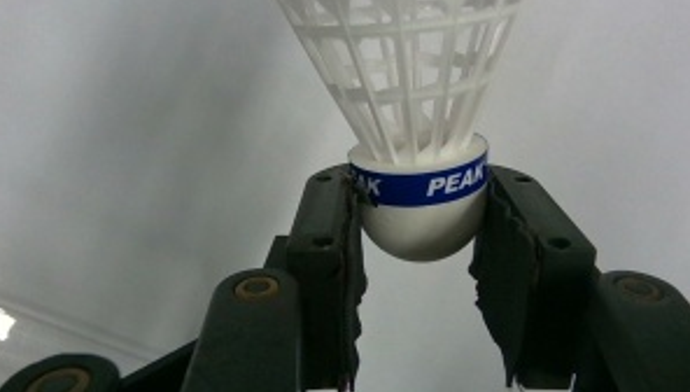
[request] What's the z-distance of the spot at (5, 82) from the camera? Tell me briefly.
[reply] About 0.197 metres.
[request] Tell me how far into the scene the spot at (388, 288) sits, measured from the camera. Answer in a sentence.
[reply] The depth is 0.220 metres.
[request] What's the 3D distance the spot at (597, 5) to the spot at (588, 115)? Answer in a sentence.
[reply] They're about 0.047 metres apart.
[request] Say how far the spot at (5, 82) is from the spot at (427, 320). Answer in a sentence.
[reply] That's roughly 0.194 metres.
